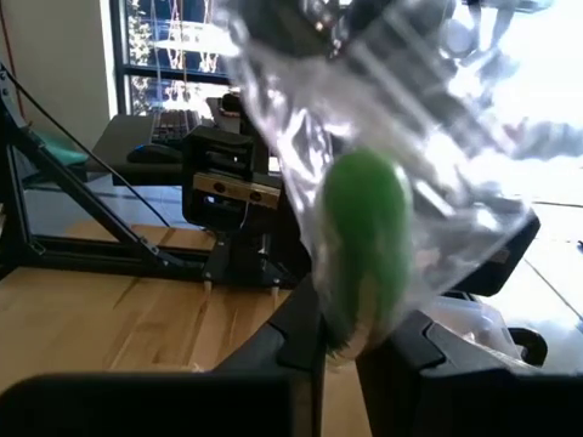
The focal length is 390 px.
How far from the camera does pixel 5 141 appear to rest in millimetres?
556

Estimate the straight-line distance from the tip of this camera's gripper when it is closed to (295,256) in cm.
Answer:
9.5

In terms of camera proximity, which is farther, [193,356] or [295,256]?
[193,356]

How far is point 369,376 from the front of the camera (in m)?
0.083

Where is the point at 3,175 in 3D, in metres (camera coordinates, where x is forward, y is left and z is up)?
(0.575, 0.412, 0.062)

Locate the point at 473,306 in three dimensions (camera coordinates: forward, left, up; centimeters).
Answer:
(54.6, -25.5, -12.4)

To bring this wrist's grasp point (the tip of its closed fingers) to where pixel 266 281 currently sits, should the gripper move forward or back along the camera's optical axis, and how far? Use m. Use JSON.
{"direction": "forward", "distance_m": 0.522}

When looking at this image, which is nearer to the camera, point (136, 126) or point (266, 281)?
point (266, 281)

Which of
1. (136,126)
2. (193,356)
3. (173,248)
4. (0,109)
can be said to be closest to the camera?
(193,356)

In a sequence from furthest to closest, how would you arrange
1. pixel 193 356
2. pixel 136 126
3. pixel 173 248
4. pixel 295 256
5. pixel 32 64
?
pixel 32 64, pixel 136 126, pixel 173 248, pixel 193 356, pixel 295 256

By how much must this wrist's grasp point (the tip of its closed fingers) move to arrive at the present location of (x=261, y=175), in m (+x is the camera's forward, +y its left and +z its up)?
(0.107, 0.030, 0.042)

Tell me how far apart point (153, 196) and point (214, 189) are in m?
0.759

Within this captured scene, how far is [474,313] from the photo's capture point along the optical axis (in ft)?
1.758

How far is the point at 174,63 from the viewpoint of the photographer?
3314 millimetres

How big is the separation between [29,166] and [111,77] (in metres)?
3.024

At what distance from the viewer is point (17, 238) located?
0.613 metres

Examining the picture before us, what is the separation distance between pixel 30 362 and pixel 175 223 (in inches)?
15.19

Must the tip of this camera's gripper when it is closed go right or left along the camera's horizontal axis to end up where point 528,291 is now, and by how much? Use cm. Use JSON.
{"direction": "right", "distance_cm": 140.3}

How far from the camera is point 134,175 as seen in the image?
91.1 cm

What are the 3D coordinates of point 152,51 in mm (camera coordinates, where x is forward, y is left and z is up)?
(3287, 1146, 1379)

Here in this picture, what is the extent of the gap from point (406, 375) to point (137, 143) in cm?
111.0

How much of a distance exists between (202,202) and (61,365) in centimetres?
36.8

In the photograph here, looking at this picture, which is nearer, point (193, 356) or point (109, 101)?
point (193, 356)

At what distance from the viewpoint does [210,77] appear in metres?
3.379

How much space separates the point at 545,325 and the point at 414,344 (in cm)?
239.9

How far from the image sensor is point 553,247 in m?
2.891

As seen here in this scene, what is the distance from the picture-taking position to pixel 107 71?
123.99 inches
